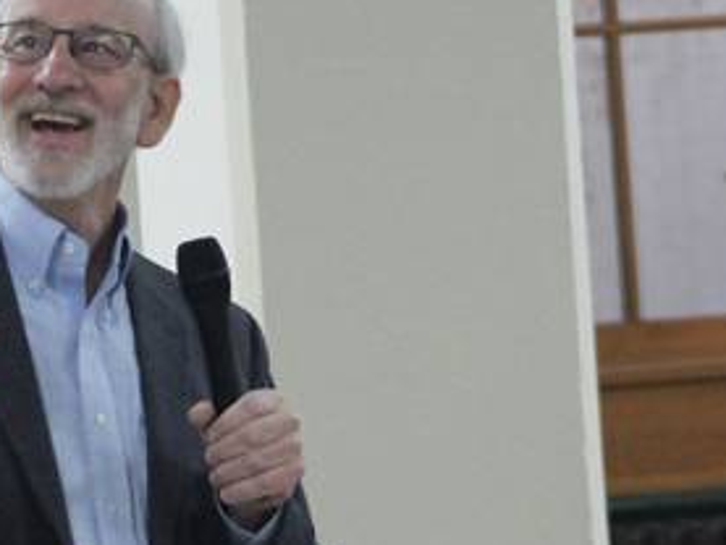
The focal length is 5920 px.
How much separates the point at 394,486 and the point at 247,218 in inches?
16.3

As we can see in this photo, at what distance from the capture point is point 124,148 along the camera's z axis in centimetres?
506

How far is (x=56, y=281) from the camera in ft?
16.6

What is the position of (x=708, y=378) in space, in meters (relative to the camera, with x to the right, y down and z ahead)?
(0.69, 0.21, 11.80)

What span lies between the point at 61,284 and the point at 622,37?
678cm

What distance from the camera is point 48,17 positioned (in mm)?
5033

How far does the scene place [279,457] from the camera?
4.60 meters

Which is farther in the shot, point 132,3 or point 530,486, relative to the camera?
point 530,486

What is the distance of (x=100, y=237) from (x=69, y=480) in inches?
12.1

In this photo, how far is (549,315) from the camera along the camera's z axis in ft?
26.3

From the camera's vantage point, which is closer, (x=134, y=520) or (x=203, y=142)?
(x=134, y=520)

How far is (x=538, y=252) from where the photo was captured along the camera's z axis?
802 cm

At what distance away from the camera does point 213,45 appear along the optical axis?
809cm

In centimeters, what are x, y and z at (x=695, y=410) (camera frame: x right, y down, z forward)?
(66, 27, 1184)

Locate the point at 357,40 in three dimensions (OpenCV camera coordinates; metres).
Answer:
(-0.01, -0.31, 7.97)

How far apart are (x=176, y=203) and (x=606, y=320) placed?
3.23 meters

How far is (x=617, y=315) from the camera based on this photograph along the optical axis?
38.8 feet

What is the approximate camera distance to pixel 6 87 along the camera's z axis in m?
5.01

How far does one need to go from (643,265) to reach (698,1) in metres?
0.55

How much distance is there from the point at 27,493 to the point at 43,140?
36 centimetres

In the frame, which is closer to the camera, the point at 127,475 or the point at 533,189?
the point at 127,475
